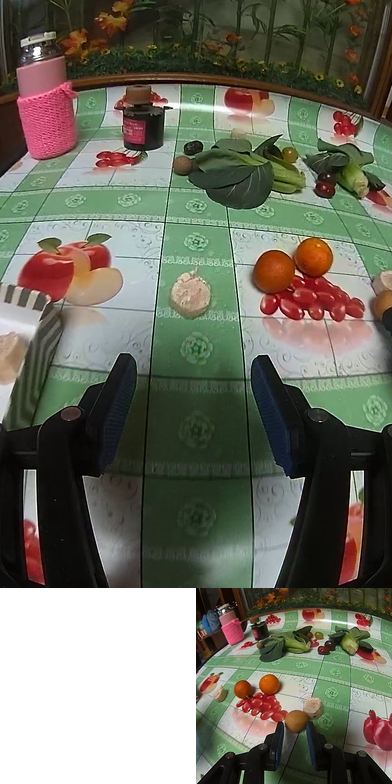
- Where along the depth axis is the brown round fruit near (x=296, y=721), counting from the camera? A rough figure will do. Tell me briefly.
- Somewhere near 12cm.
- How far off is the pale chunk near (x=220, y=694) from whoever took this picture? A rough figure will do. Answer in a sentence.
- I'd say 18cm.
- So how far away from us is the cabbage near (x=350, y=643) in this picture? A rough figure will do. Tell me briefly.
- Close to 22cm.
